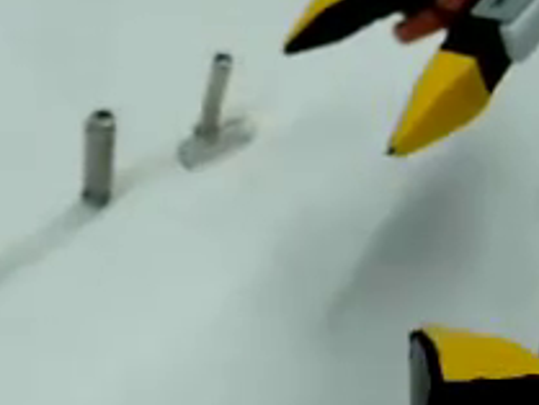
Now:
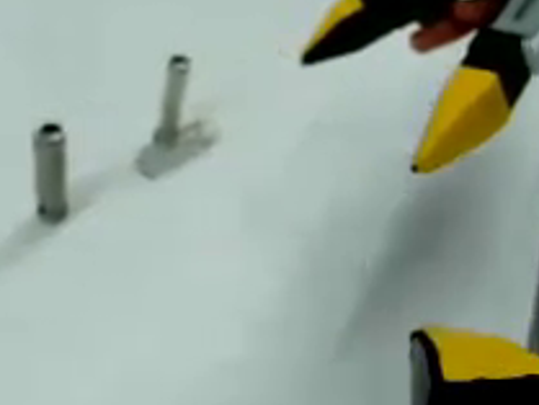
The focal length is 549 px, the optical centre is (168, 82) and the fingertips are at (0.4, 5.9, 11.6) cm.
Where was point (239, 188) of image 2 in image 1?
[273, 183]
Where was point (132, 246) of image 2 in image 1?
[171, 232]
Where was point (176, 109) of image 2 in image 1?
[217, 105]
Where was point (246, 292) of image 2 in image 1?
[276, 281]
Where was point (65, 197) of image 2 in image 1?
[110, 182]
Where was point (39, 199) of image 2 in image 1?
[85, 183]
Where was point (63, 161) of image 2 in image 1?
[111, 147]
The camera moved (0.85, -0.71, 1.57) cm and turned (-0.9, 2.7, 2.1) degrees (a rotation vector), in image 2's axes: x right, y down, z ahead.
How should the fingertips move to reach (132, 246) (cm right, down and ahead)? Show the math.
In image 1: (171, 232)
Lens distortion: small
With the camera's turn undone = (171, 232) rotated by (0.9, -2.7, -2.1) degrees = (150, 223)
Shift in y = 223 - 246 = -23 px
Pixels from centre = 223 - 82 = 141 px
Depth = (focal length * move down - pixels from centre * move ahead) / shift = (549 * (-0.71) - 141 * 1.57) / (-23) = (-389.79 - 221.37) / (-23) = -611.16 / (-23) = 26.6 cm
Right of the camera ~ -1.8 cm
Down from the camera ~ 8.2 cm
From the fingertips = (right, down, depth) - fingertips = (-1.8, 8.2, 26.6) - (0.4, 5.9, 11.6) = (-2.2, 2.3, 15.0) cm
Between the fingers? no
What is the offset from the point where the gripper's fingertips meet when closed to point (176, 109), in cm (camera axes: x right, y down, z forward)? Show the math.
In image 1: (217, 105)
Lens distortion: too large to triangulate
Estimated depth ~ 31.2 cm
Right of the camera = (x - centre x) * depth / focal length = (176 - 168) * 31.2 / 549 = 0.5 cm
Down from the camera = (y - centre y) * depth / focal length = (109 - 82) * 31.2 / 549 = 1.5 cm
From the fingertips = (right, down, depth) - fingertips = (0.5, 1.5, 31.2) - (0.4, 5.9, 11.6) = (0.1, -4.4, 19.6) cm
Between the fingers? no
